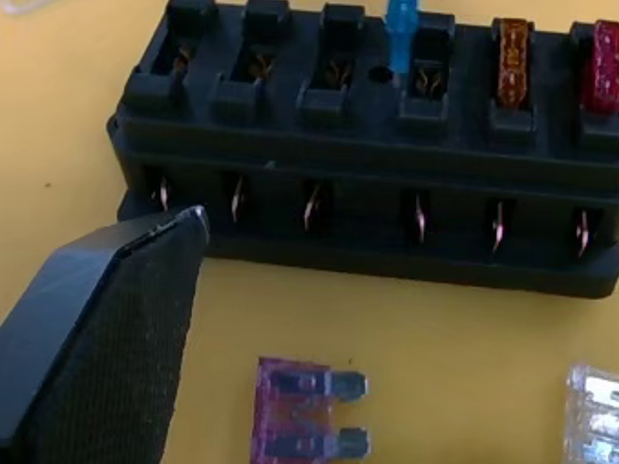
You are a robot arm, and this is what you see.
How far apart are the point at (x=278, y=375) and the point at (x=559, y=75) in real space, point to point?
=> 7.9 centimeters
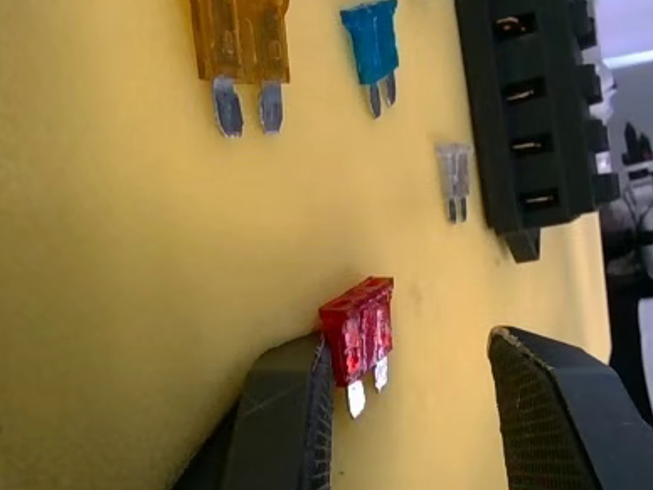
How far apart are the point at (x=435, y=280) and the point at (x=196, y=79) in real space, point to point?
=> 9.2 centimeters
